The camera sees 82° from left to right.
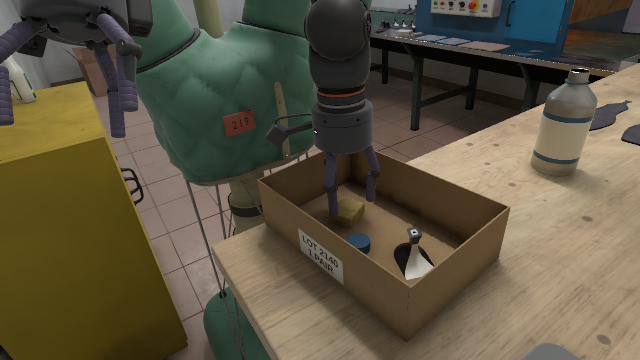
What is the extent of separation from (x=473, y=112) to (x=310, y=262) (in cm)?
313.3

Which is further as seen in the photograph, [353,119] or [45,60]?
[45,60]

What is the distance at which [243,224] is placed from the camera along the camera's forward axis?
1.02 m

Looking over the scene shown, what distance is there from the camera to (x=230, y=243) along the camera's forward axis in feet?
1.84

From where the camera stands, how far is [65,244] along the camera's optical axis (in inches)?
40.68

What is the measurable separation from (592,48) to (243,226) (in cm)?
209.1

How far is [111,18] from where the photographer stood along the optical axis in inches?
12.36

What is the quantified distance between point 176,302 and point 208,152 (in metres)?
1.16

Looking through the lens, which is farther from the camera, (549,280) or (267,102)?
(267,102)

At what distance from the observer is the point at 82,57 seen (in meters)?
4.66

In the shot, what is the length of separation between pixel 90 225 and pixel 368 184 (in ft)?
2.94

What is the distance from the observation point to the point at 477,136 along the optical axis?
81.1 centimetres

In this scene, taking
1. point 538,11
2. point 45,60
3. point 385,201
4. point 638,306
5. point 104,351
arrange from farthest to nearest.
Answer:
point 45,60, point 538,11, point 104,351, point 385,201, point 638,306

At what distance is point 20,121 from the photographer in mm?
1139

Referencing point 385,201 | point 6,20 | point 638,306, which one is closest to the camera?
point 638,306

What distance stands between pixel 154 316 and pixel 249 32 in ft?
3.43

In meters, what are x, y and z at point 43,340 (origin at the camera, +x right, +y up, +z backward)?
(-0.838, -0.486, -1.110)

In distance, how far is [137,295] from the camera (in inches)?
48.14

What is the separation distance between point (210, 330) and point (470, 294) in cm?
108.5

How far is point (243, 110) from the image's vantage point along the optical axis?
0.73 meters

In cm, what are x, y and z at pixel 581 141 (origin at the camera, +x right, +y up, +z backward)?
(43.8, 6.4, -61.3)

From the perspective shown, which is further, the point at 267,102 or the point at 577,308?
the point at 267,102

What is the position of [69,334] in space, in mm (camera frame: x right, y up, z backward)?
(-785, -484, -1147)
